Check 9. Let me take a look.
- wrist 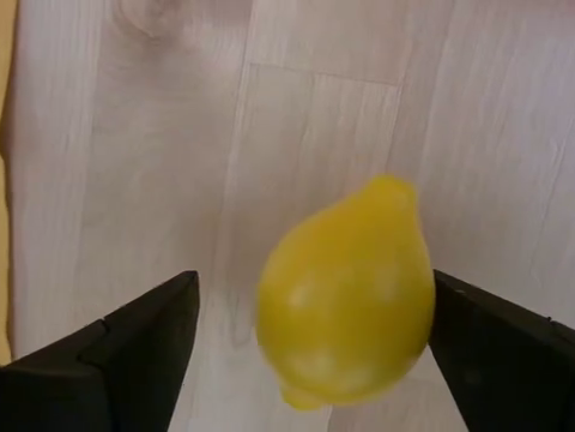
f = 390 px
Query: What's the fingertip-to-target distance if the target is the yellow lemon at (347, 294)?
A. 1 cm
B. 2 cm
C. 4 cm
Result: B. 2 cm
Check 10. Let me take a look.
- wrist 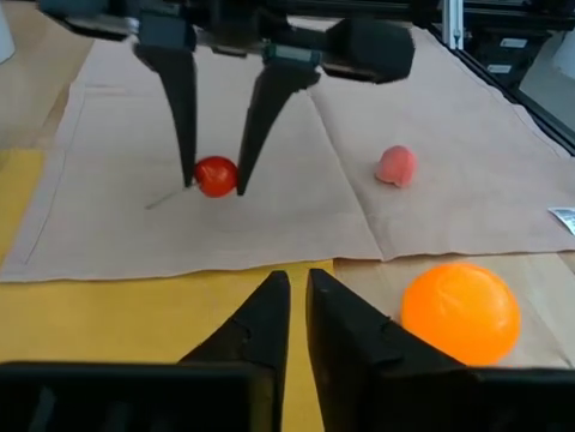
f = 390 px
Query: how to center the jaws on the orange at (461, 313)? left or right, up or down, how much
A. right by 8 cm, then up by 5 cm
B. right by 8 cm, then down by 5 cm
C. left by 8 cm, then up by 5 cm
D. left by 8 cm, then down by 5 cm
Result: B. right by 8 cm, then down by 5 cm
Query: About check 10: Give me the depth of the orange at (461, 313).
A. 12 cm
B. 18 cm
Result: B. 18 cm
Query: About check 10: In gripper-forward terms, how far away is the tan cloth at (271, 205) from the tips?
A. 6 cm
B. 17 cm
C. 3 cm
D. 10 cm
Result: B. 17 cm
